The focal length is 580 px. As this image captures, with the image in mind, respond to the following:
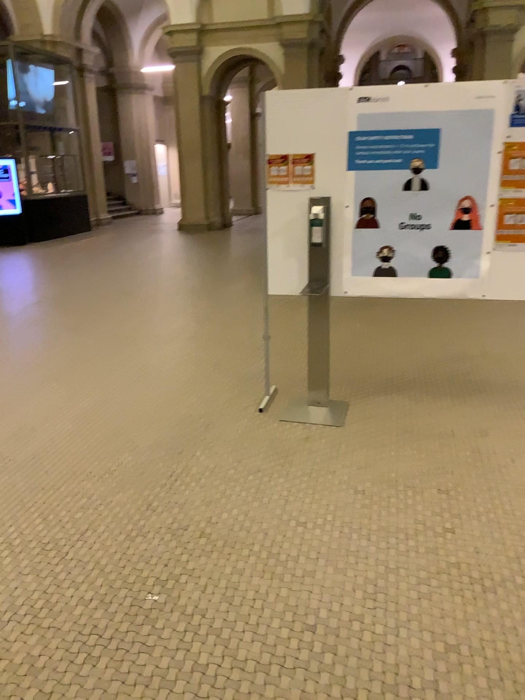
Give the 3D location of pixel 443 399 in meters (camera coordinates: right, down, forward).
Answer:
(1.21, 0.38, 3.85)

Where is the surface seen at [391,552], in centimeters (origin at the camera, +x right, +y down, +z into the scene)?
(52, 85, 235)

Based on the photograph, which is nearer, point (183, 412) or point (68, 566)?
point (68, 566)

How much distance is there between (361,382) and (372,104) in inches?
72.9

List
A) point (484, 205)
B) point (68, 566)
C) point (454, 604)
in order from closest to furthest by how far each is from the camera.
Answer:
1. point (454, 604)
2. point (68, 566)
3. point (484, 205)

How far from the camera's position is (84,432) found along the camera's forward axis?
3465mm

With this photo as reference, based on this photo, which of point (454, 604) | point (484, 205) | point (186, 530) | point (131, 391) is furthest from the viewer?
point (131, 391)

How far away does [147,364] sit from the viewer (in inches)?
181

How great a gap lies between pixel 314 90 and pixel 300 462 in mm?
2107

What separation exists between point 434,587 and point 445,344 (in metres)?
2.80

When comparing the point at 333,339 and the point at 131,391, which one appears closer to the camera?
the point at 131,391

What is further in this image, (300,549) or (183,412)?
(183,412)

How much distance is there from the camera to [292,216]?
139 inches

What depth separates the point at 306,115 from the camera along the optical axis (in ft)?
11.0

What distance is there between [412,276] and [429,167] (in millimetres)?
629

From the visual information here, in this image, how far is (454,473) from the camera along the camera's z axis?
2.94m

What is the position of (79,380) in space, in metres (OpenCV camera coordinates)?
(-1.35, 0.28, 4.30)

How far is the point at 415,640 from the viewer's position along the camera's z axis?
1.92 meters

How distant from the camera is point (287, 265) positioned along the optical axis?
3631 millimetres

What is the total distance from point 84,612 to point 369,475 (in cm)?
149

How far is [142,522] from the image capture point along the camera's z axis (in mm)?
2576

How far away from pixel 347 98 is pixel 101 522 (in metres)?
2.59

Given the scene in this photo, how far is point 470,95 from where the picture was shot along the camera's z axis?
3154mm
